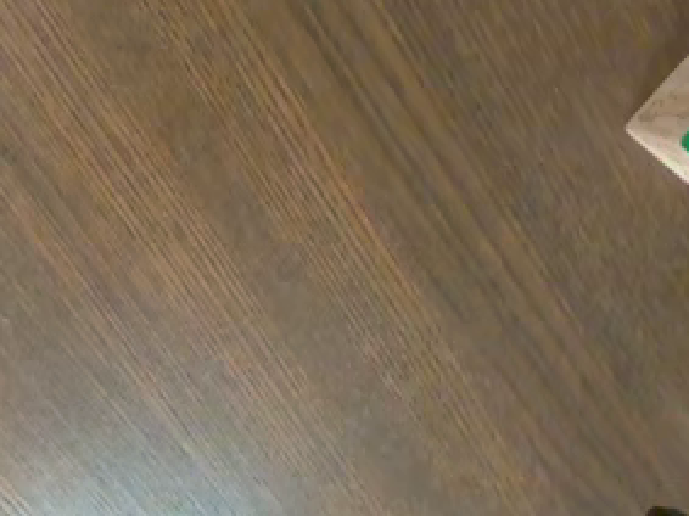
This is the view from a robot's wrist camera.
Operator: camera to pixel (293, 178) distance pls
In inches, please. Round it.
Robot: 10
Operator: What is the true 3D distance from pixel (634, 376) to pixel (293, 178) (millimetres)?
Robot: 135
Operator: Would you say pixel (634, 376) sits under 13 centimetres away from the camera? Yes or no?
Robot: no
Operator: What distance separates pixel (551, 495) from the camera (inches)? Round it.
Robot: 12
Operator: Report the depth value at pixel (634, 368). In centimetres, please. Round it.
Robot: 29
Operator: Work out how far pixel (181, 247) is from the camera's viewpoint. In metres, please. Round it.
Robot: 0.25
